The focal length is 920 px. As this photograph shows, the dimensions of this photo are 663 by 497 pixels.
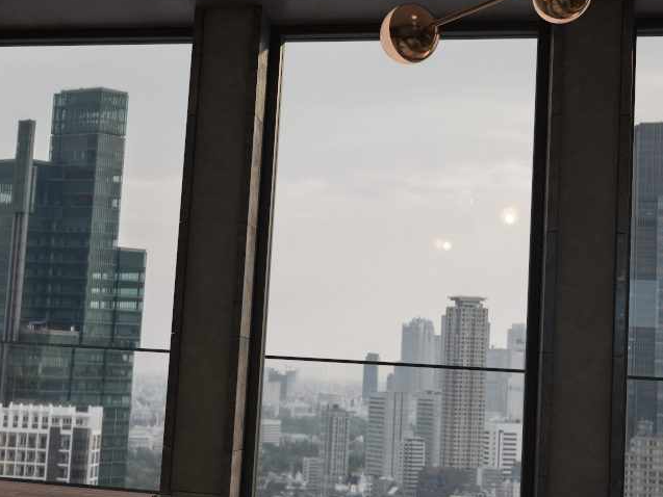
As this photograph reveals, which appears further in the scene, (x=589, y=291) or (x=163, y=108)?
(x=163, y=108)

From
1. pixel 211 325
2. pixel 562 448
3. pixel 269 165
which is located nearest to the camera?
pixel 562 448

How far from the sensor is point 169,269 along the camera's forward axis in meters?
5.21

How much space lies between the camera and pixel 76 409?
5163mm

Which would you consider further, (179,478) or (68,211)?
(68,211)

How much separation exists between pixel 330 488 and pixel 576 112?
2.33 m

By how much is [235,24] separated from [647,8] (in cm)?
216

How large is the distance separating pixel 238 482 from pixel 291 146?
6.21ft

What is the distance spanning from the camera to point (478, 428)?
4832 millimetres

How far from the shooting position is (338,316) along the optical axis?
5.03 m

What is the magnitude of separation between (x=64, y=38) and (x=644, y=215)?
346 centimetres

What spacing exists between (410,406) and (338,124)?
1.61 m

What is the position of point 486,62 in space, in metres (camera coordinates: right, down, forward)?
(0.84, -1.01, 5.14)

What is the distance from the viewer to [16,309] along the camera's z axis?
531 cm

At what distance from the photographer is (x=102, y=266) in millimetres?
5275

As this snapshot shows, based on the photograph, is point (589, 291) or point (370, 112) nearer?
point (589, 291)

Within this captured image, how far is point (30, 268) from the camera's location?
5.34 metres

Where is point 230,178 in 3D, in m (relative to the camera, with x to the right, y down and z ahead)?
(-0.55, -0.38, 4.96)

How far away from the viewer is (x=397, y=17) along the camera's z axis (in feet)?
9.70

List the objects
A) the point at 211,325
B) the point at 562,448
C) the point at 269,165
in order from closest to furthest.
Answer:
the point at 562,448
the point at 211,325
the point at 269,165

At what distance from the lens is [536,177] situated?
16.3 feet

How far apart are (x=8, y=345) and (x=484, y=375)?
8.98 feet

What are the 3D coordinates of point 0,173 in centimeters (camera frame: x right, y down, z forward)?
(-199, -46, 547)
